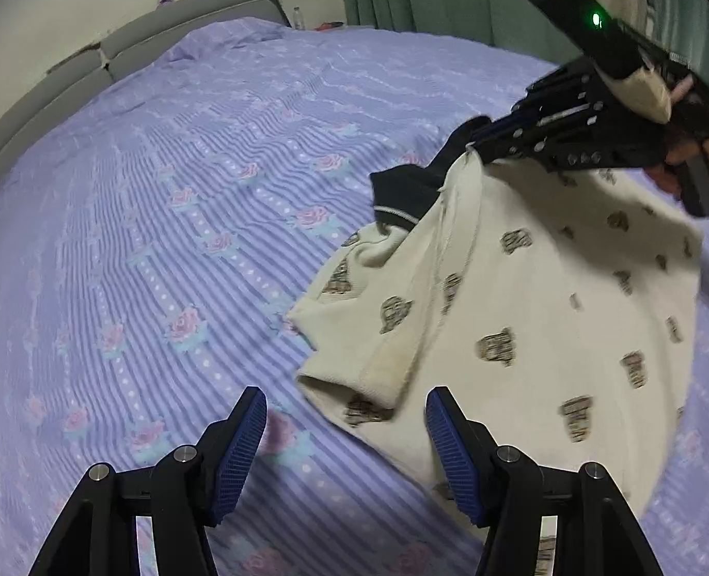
Estimate depth: point 217,387. Answer in m. -> 0.136 meters
What's the depth of point 130,173 in this frame? Answer in m. -> 0.295 meters
For the log: distance between point 217,387 and point 458,191? Answer in m. -> 0.167 meters
i need the depth for point 438,69
Answer in m. -> 0.386 meters
Is point 458,191 farther from the camera than point 443,135? -> no
